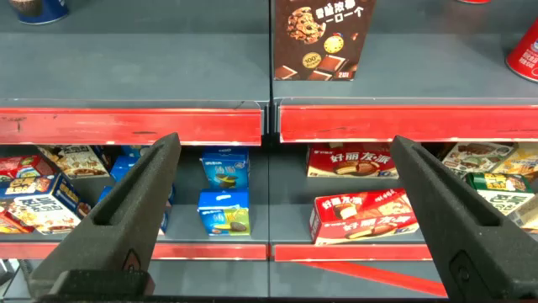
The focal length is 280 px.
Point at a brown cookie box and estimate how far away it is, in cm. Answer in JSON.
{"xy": [324, 38], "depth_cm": 26.7}
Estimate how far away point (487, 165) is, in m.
0.567
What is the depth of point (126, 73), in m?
0.306
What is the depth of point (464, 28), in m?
0.359
